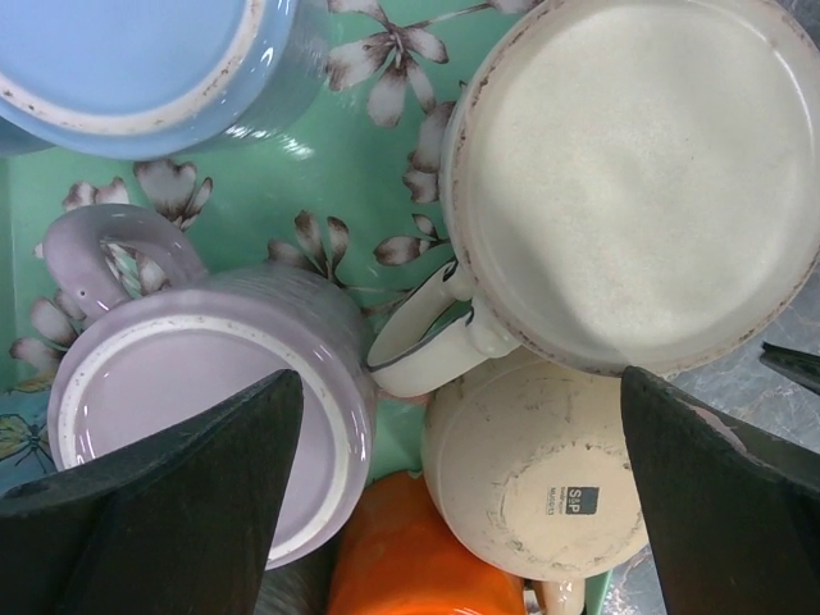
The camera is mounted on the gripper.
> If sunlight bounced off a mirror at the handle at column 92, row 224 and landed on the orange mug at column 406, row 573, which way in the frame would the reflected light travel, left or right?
right
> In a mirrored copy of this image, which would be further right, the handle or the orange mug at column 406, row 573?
the handle
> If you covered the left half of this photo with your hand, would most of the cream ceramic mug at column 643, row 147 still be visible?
yes
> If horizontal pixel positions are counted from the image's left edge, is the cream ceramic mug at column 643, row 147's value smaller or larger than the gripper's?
larger
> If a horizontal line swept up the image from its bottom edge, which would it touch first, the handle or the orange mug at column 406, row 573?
the orange mug
